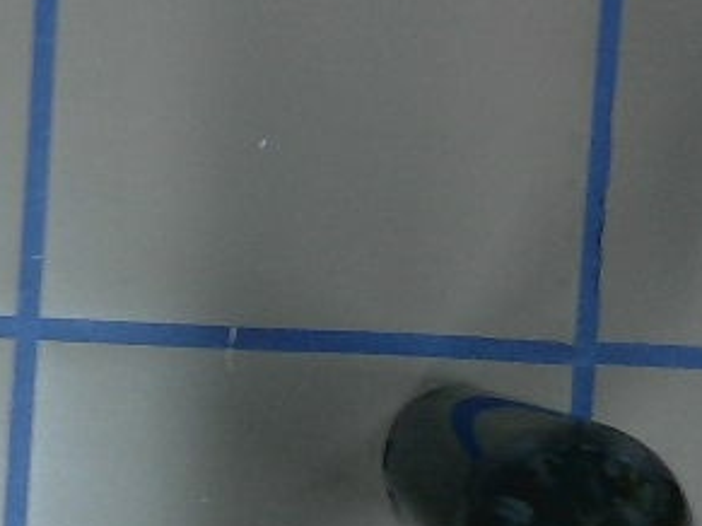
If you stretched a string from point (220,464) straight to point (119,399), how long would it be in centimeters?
5.2
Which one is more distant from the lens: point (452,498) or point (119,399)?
point (119,399)
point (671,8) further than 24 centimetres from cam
yep
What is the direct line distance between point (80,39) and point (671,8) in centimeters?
25.7
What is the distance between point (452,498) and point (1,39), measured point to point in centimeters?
27.3
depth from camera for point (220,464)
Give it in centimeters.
48.0
